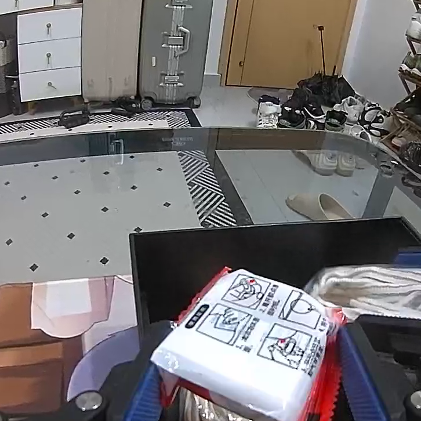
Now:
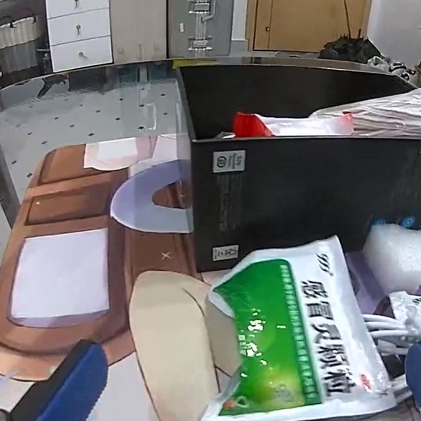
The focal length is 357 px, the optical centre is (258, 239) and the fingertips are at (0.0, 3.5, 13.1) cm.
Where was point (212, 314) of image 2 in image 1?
out of view
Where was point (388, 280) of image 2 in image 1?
out of view
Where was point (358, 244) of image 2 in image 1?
out of view
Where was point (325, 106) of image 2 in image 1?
[320, 267]
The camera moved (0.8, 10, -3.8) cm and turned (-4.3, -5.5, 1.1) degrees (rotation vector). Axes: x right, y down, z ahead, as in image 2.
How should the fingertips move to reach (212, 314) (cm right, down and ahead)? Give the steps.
In image 1: out of view, so can't triangulate
Depth: about 16.4 cm
Right of the camera: about -2.1 cm
Down from the camera: about 3.6 cm
From the fingertips = (right, down, depth) - fingertips = (-2.1, 3.6, 16.4) - (0.0, 3.5, 13.1) = (-2.1, 0.1, 3.3) cm
Is that point where the fingertips would close? no
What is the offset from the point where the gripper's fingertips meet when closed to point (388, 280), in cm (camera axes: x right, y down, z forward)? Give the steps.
In image 1: out of view, so can't triangulate
Depth: about 17.4 cm
Right of the camera: about 6.7 cm
Down from the camera: about 2.1 cm
From the fingertips = (right, down, depth) - fingertips = (6.7, 2.1, 17.4) - (0.0, 3.5, 13.1) = (6.7, -1.4, 4.3) cm
Is that point where the fingertips would close? no
